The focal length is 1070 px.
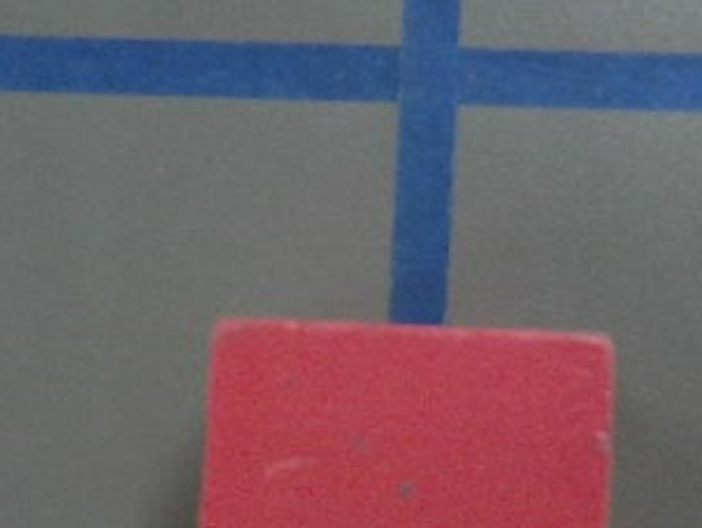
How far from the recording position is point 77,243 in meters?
0.190

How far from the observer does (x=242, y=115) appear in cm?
19.2

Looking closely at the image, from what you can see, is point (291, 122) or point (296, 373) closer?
point (296, 373)

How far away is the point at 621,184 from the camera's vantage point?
187 mm

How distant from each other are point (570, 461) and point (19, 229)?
0.358ft

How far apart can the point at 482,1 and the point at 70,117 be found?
7.6 cm

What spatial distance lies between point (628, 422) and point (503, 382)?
0.185 feet

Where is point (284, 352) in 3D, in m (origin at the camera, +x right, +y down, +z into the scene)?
(-0.008, 0.011, 0.135)

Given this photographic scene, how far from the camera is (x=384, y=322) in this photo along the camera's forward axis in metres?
0.186

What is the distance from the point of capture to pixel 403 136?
190 millimetres

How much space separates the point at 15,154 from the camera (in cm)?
19.3

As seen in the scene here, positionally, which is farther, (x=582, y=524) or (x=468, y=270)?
(x=468, y=270)

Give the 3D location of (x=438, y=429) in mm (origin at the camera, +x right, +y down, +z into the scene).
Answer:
(11, 21, 133)

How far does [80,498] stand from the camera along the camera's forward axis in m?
0.184

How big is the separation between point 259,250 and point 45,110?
0.152 ft

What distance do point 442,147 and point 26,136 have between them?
2.92 inches

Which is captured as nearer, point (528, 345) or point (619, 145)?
point (528, 345)

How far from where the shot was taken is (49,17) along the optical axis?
19.6cm

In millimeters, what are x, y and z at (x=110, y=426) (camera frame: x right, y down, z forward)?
(-42, 29, 186)

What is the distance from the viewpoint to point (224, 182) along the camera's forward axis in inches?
7.49
